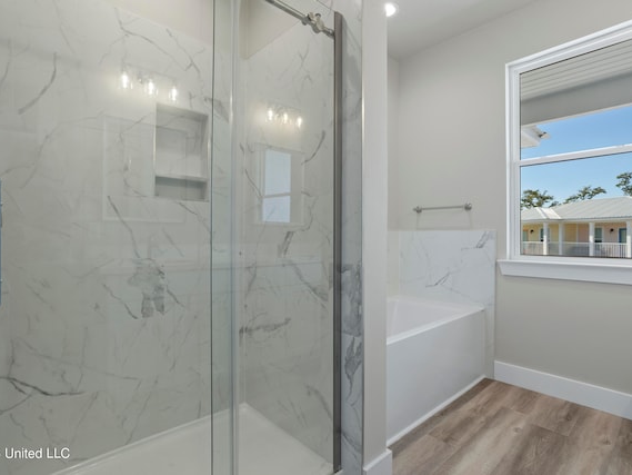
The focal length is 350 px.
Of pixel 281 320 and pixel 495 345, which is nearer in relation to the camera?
pixel 281 320

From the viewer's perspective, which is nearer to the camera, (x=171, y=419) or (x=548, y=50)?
(x=171, y=419)

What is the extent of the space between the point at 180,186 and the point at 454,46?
8.03 feet

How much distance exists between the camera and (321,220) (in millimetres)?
1489

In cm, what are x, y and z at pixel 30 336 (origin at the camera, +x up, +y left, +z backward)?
(-37, 108, -137)

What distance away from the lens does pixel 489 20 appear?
2.55 m

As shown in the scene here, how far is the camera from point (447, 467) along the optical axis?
62.3 inches

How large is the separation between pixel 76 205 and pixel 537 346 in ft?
9.09

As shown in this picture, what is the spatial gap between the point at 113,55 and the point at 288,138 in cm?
80

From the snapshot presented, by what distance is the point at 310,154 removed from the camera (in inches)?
59.2

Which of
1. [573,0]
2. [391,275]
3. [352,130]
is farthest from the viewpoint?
[391,275]

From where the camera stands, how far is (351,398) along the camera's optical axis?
145 cm

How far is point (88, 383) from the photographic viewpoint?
1486 mm

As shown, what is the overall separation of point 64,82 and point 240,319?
1153 millimetres

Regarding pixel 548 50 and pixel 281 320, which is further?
pixel 548 50

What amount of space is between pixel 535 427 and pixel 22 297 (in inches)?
98.3

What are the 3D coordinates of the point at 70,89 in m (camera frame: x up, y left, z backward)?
(0.58, 0.96, -1.40)

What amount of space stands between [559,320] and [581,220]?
2.21 ft

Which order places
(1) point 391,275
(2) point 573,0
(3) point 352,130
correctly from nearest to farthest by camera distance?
(3) point 352,130, (2) point 573,0, (1) point 391,275

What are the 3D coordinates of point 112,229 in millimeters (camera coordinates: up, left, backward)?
(33, 860, -1514)

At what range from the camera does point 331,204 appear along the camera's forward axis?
1.48 m

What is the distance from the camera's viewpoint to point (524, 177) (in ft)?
8.21

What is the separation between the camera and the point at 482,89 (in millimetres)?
2604
